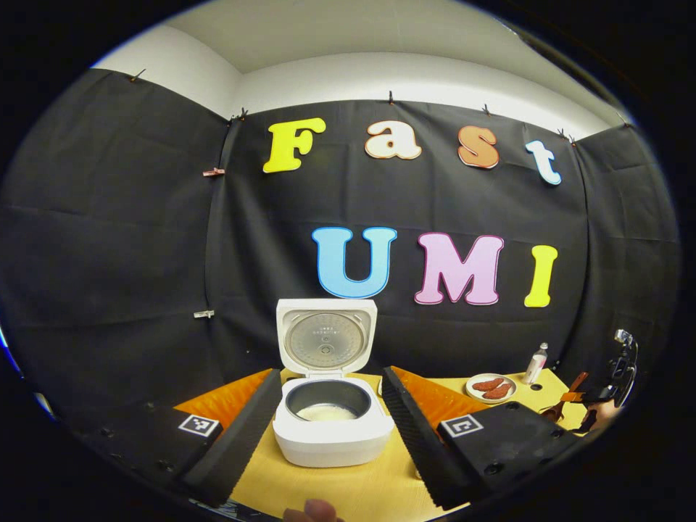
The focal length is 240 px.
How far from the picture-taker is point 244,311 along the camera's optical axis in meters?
1.00

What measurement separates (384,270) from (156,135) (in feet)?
3.86

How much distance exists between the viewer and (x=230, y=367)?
97.6 centimetres

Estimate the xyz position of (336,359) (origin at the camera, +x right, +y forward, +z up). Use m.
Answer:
(-0.027, 0.596, -0.312)

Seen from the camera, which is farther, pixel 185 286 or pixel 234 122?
pixel 234 122

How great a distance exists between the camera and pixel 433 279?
87.5 cm

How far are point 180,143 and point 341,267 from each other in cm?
99.9

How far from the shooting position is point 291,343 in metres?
0.56

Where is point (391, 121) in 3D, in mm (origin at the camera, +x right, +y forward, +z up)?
(221, 888, 736)

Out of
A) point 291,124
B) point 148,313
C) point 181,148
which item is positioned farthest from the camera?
point 291,124

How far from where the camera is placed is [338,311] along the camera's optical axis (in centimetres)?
55.1

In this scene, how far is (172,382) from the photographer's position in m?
0.66

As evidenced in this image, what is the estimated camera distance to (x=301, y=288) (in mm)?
978

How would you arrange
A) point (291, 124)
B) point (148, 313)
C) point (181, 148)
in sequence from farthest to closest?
1. point (291, 124)
2. point (181, 148)
3. point (148, 313)

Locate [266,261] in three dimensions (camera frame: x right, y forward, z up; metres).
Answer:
(-0.358, 0.976, -0.001)

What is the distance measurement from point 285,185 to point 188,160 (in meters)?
0.51

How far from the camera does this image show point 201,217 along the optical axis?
3.042ft

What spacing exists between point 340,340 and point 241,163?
104.6cm

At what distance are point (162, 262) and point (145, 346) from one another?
40.1 cm

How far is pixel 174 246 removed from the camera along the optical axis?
78.1cm

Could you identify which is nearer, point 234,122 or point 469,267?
point 469,267

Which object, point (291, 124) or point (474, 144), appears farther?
point (291, 124)

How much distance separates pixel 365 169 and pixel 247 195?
22.08 inches
